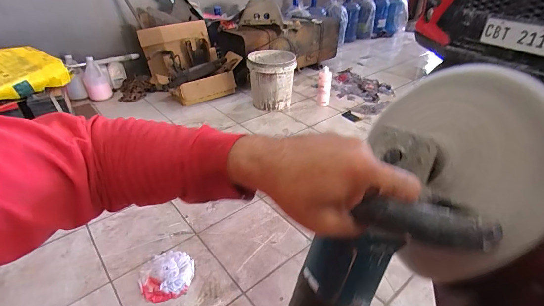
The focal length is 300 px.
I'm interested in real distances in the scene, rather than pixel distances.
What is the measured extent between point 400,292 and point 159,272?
73.8 cm

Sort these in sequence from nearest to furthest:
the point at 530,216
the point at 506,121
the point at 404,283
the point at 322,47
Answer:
1. the point at 530,216
2. the point at 506,121
3. the point at 404,283
4. the point at 322,47

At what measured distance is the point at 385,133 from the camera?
0.341m

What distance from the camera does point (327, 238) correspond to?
0.354 meters

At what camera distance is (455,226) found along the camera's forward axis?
0.222 metres

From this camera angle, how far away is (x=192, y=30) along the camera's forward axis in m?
2.012

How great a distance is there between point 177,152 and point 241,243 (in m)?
0.840

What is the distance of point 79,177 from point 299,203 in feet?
0.707

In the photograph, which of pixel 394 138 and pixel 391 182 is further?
pixel 394 138

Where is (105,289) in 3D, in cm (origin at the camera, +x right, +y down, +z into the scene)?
(-50.6, 41.5, 90.8)

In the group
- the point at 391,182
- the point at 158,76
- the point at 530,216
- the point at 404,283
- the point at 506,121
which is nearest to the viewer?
the point at 391,182

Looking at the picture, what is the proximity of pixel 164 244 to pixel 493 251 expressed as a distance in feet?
3.222

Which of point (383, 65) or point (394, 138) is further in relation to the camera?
point (383, 65)

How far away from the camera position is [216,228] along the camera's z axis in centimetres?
110.8

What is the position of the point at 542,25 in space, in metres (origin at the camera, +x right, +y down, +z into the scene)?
(1.418, -0.665, 1.565)

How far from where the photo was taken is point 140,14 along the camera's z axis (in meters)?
1.991

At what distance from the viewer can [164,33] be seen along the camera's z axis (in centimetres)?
194.4

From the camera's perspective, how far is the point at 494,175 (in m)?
0.299

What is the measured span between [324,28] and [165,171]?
7.815 feet

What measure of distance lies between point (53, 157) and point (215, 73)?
1782mm

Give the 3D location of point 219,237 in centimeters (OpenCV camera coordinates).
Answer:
(-18.8, 30.4, 107.5)

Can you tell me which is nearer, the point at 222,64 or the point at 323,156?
the point at 323,156

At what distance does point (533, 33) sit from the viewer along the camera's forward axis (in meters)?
1.600
